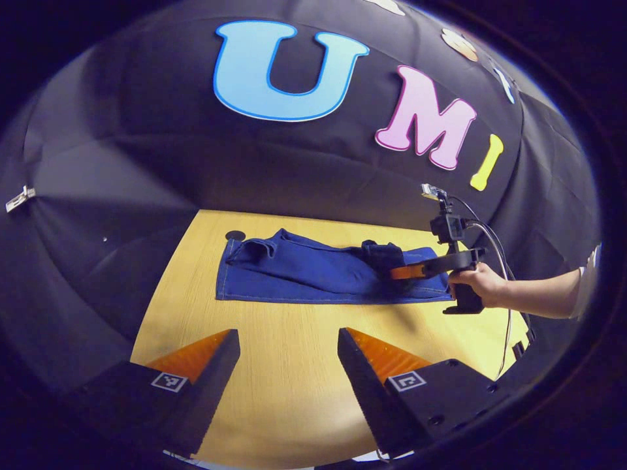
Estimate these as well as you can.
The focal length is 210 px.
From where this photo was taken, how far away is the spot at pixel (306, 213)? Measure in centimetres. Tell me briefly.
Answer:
I'd say 64.2cm.
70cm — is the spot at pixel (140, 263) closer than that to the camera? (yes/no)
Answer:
Yes.
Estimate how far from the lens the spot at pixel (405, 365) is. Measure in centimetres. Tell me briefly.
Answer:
Depth: 8.4cm.
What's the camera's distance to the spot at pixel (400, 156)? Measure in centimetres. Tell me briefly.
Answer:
Maybe 51.2cm.
